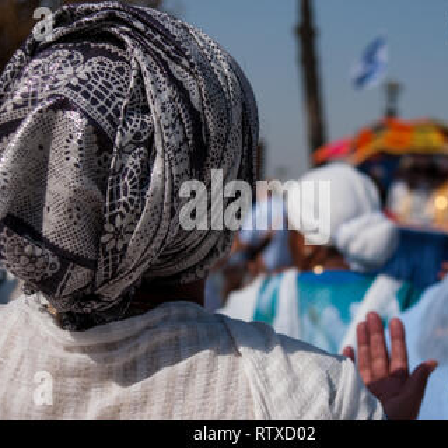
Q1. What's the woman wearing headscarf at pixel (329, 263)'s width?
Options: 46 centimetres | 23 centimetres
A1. 46 centimetres

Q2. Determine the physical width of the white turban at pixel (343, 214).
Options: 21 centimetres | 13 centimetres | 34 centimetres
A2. 21 centimetres

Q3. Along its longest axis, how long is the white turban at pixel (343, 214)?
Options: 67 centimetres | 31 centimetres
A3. 31 centimetres

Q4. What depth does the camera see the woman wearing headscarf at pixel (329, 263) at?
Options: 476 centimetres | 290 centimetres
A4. 290 centimetres

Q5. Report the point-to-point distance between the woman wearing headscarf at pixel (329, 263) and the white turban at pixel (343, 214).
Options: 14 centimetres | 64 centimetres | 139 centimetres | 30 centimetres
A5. 14 centimetres

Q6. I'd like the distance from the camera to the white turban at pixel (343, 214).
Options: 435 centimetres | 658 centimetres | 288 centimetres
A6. 288 centimetres

